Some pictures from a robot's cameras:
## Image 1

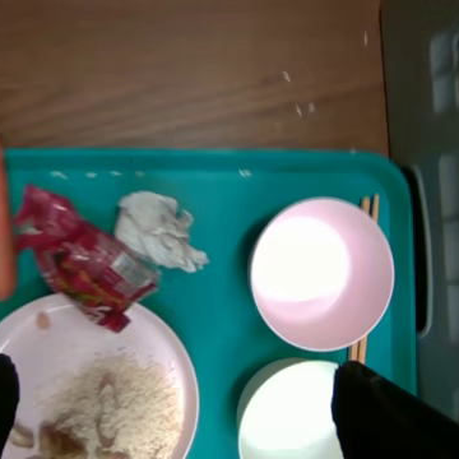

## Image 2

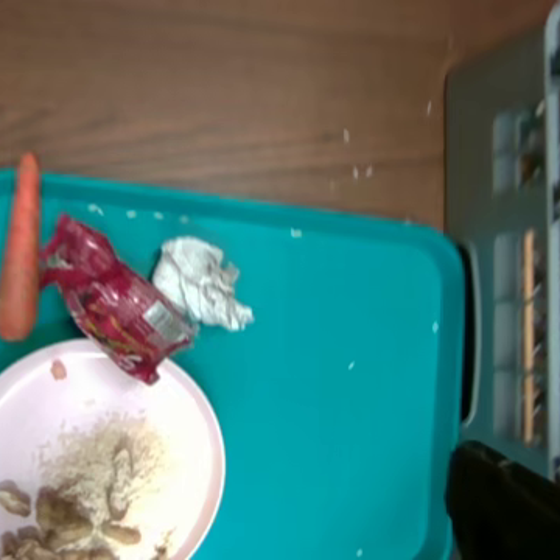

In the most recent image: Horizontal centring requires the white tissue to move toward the right.
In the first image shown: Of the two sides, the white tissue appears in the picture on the left.
